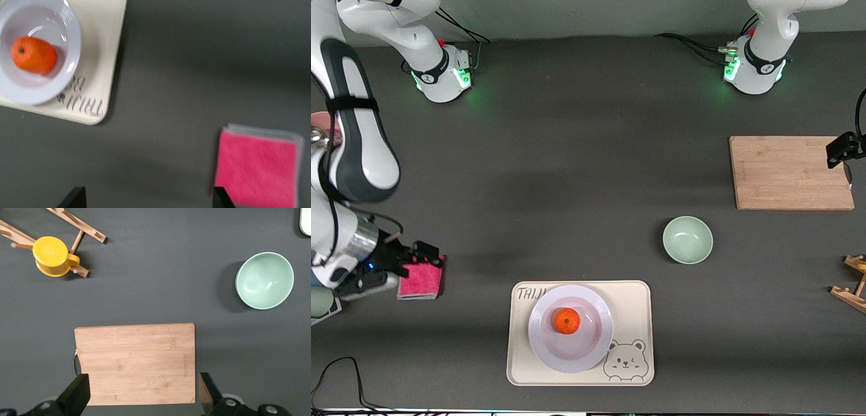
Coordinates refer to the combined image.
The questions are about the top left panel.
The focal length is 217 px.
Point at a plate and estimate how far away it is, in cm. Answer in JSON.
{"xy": [49, 16], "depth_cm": 41.8}
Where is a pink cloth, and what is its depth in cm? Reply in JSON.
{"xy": [256, 170], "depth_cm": 32.9}
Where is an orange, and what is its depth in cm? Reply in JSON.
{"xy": [33, 55], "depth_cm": 38.2}
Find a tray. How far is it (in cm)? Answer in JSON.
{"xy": [101, 38], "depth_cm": 40.7}
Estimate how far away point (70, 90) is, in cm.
42.2
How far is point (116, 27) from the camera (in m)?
0.40
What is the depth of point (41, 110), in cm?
43.6
